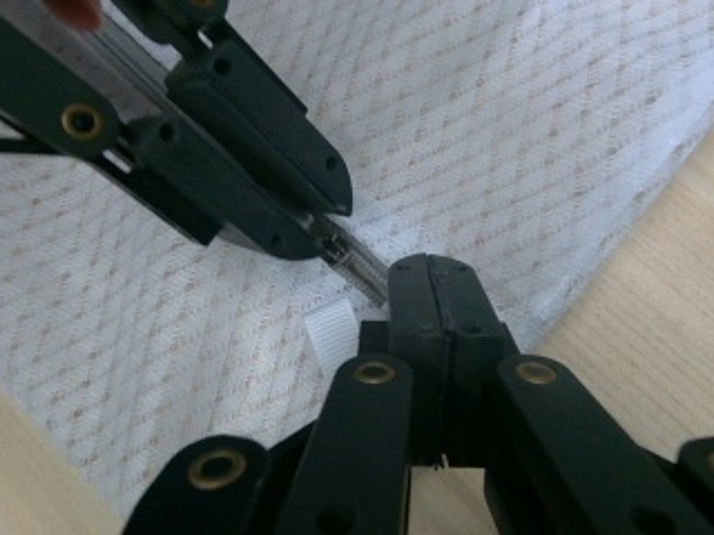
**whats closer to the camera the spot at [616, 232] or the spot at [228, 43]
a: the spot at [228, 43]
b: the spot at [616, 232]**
a: the spot at [228, 43]

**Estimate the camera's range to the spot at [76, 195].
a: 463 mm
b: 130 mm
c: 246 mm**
b: 130 mm

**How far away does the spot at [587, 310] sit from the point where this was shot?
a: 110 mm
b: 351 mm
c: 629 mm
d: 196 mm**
a: 110 mm

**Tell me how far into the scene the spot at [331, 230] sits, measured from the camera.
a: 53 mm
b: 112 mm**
b: 112 mm

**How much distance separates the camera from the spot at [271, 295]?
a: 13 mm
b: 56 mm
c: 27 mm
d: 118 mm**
d: 118 mm

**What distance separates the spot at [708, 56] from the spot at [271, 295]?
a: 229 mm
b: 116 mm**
b: 116 mm

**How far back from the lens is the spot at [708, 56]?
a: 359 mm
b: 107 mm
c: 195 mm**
b: 107 mm

